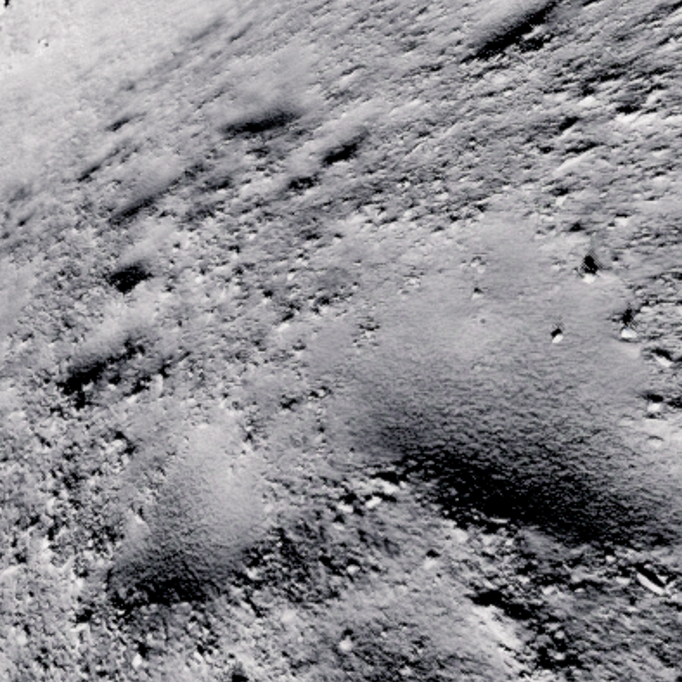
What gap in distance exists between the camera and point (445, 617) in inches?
81.6

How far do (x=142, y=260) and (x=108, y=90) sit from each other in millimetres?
5712

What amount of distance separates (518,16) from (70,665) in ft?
15.7

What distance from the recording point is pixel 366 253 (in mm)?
3358

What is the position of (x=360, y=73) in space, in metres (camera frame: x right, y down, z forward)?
(0.17, -2.32, 4.62)

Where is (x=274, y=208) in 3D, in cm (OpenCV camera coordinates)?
(-53, -105, 423)

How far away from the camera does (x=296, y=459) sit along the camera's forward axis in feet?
9.08

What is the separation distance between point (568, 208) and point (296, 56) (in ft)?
13.1

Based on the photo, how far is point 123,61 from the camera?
29.8 feet

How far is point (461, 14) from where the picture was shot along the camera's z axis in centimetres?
423

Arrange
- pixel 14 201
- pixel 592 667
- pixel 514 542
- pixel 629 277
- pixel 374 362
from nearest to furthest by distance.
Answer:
1. pixel 592 667
2. pixel 514 542
3. pixel 629 277
4. pixel 374 362
5. pixel 14 201

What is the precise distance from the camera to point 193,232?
4.71 m

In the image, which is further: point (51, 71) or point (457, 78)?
point (51, 71)

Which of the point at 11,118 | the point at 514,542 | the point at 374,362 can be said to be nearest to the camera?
the point at 514,542

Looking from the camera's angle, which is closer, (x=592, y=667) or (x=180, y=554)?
(x=592, y=667)

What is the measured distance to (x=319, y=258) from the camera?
358 cm

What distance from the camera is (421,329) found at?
2.80 m

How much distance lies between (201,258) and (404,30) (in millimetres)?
2632

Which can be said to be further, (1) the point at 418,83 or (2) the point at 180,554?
(1) the point at 418,83

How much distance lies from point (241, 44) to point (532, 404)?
20.7ft

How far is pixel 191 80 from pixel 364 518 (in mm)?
6591

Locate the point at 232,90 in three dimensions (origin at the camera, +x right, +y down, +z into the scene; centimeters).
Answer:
(-124, -288, 597)

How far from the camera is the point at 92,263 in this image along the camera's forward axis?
5519 mm
